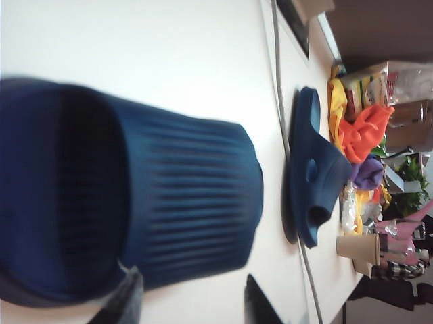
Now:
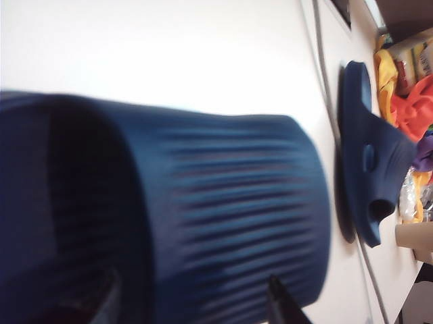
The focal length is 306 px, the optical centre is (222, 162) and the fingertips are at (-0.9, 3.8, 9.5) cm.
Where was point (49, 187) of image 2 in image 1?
[57, 154]
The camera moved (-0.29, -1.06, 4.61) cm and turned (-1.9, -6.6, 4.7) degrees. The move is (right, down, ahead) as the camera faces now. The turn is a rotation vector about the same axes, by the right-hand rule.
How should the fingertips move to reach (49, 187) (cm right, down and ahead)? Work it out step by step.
In image 1: (57, 154)
Lens distortion: small
With the camera's turn undone = (57, 154) rotated by (1.9, 6.6, -4.7) degrees = (99, 156)
Shift in x = 99 - 49 = 50 px
Pixels from centre = 99 - 222 = -123 px
Depth = (focal length * move right - pixels from centre * move ahead) / shift = (306 * (-0.29) - (-123) * 4.61) / 50 = (-88.74 - (-567.03)) / 50 = 478.29 / 50 = 9.6 cm
Right of the camera = (x - centre x) * depth / focal length = (49 - 222) * 9.6 / 306 = -5.4 cm
Down from the camera = (y - centre y) * depth / focal length = (187 - 162) * 9.6 / 306 = 0.8 cm
Offset = (right, down, depth) - fingertips = (-5.4, 0.8, 9.6) - (-0.9, 3.8, 9.5) = (-4.5, -3.0, 0.1) cm
Would the fingertips close on that exact spot? no
